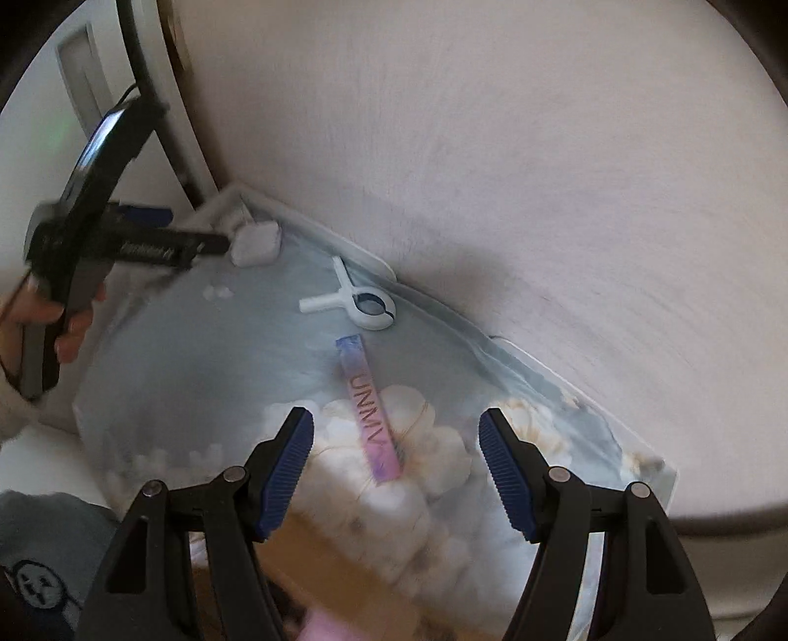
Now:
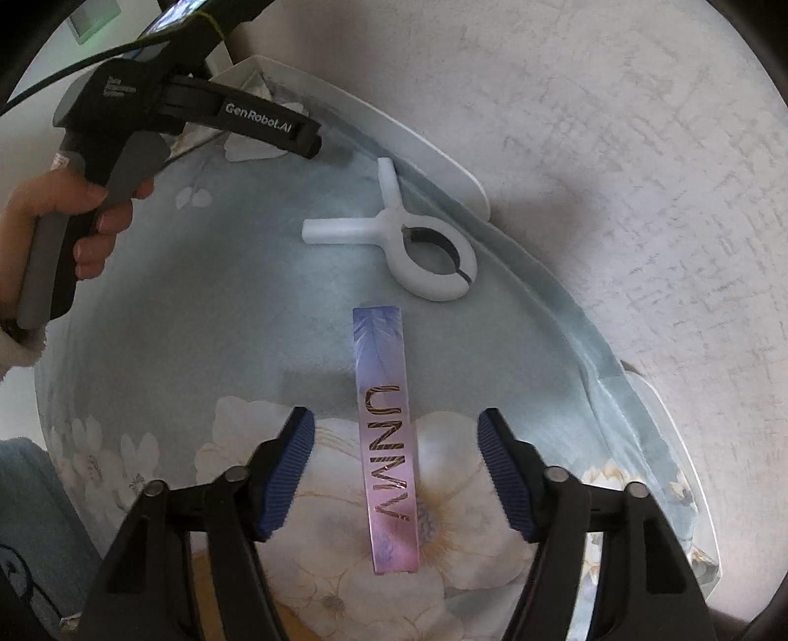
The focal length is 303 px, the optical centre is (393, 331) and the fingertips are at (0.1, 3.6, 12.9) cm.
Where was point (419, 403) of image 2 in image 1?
[379, 381]
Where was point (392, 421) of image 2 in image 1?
[366, 390]
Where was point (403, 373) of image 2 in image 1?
[366, 366]
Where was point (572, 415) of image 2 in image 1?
[472, 373]
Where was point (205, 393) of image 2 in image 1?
[256, 406]
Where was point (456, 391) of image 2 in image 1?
[399, 372]
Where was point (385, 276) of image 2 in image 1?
[349, 323]
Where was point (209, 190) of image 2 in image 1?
[227, 286]
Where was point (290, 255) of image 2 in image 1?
[293, 320]
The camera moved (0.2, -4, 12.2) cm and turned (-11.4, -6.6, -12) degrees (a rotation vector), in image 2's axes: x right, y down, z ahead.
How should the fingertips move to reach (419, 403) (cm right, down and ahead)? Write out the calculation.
Match in image 1: (379, 381)
Lens distortion: small
With the camera's turn undone = (379, 381) rotated by (11.4, 6.6, 12) degrees = (410, 320)
Shift in y = 320 - 403 = -83 px
Pixels from centre = 320 - 331 = -11 px
Depth = (focal length * move down - pixels from centre * move ahead) / shift = (303 * (-4) - (-11) * 12.2) / (-83) = (-1212 - (-134.2)) / (-83) = -1077.8 / (-83) = 13.0 cm
Right of the camera = (x - centre x) * depth / focal length = (419 - 393) * 13.0 / 303 = 1.1 cm
Down from the camera = (y - centre y) * depth / focal length = (403 - 331) * 13.0 / 303 = 3.1 cm
From the fingertips = (right, down, depth) - fingertips = (1.1, 3.1, 13.0) - (0.1, 3.6, 12.9) = (1.0, -0.5, 0.1) cm
Between the fingers? yes
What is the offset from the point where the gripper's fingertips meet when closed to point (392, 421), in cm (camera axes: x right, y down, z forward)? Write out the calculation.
Match in image 1: (366, 390)
Lens distortion: small
With the camera's turn undone = (366, 390) rotated by (11.4, 6.6, 12) degrees = (396, 326)
Shift in y = 326 - 421 = -95 px
Pixels from centre = 326 - 331 = -5 px
Depth = (focal length * move down - pixels from centre * move ahead) / shift = (303 * (-4) - (-5) * 12.2) / (-95) = (-1212 - (-61)) / (-95) = -1151 / (-95) = 12.1 cm
Right of the camera = (x - centre x) * depth / focal length = (392 - 393) * 12.1 / 303 = 0.0 cm
Down from the camera = (y - centre y) * depth / focal length = (421 - 331) * 12.1 / 303 = 3.6 cm
From the fingertips = (right, down, depth) - fingertips = (0.0, 3.6, 12.1) - (0.1, 3.6, 12.9) = (-0.1, 0.0, -0.8) cm
Between the fingers? yes
